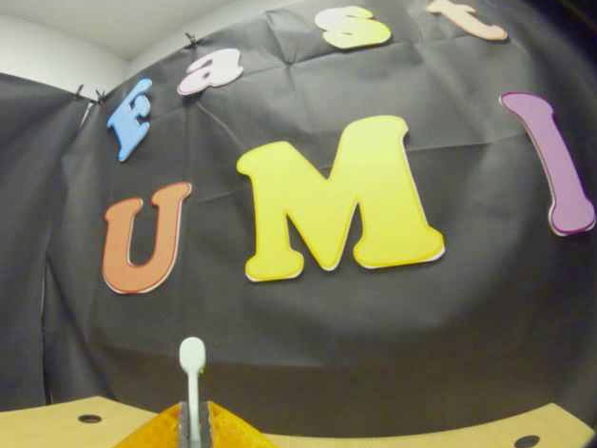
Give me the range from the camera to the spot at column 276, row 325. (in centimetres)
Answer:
52.9 cm
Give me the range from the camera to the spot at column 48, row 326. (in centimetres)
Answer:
71.6 cm
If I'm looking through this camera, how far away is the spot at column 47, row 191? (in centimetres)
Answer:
88.5 cm
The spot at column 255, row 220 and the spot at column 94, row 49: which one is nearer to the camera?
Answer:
The spot at column 255, row 220
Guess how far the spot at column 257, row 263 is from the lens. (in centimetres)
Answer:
59.5 cm
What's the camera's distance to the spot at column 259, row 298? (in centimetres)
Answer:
56.2 cm
